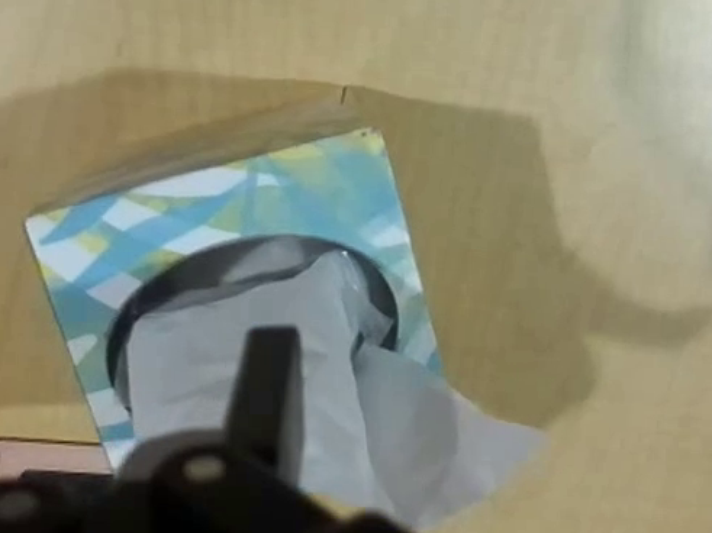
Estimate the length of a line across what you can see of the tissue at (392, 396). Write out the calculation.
True size ≈ 11.8 cm
Edges: (147, 316), (538, 444)
Size in pixels = sqrt((538 - 147)^2 + (444 - 316)^2) = 411 px
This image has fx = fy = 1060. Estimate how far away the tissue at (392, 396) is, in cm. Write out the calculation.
Distance from the camera = focal length * true size / size in pixels = 1060 * 11.8 / 411 = 30.4 cm
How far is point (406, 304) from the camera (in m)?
0.337
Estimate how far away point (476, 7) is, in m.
0.444
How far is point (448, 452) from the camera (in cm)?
28.4
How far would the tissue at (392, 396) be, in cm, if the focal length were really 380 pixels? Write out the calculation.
Distance from the camera = focal length * true size / size in pixels = 380 * 11.8 / 411 = 10.9 cm
